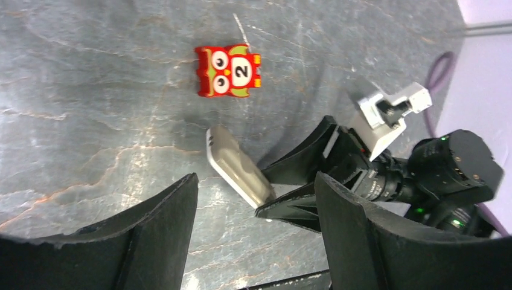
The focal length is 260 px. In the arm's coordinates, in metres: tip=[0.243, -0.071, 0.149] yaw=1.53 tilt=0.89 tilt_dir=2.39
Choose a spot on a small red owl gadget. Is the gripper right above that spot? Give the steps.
Small red owl gadget: pixel (228, 70)
Where the gripper would land: (166, 137)
Error right in the image: about 0.061 m
Error up in the image: about 0.065 m
Image right, in the arm's axes = (cos(yaw), sin(yaw)) = (cos(1.53), sin(1.53)) = (0.041, 0.999)
Image up, in the arm's axes = (-sin(yaw), cos(yaw)) = (-0.999, 0.041)
Move = error right * image right + error up * image up = 0.061 * (0.041, 0.999) + 0.065 * (-0.999, 0.041) = (-0.062, 0.064) m
Target = tip + move = (0.243, -0.071) + (-0.062, 0.064) = (0.181, -0.007) m
Distance to move = sqrt((-0.062)^2 + 0.064^2) = 0.089 m
Lined up (within 0.02 m)? 0.089 >= 0.02, so no
